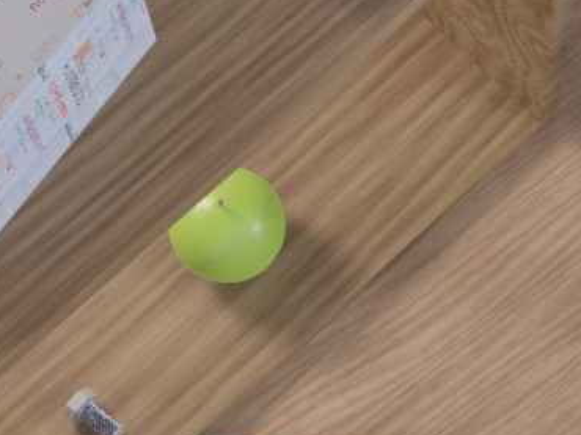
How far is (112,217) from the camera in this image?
80.5cm

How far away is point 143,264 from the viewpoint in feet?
3.68

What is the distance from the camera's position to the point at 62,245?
80.2 centimetres

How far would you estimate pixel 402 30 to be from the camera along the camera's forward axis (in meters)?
1.16
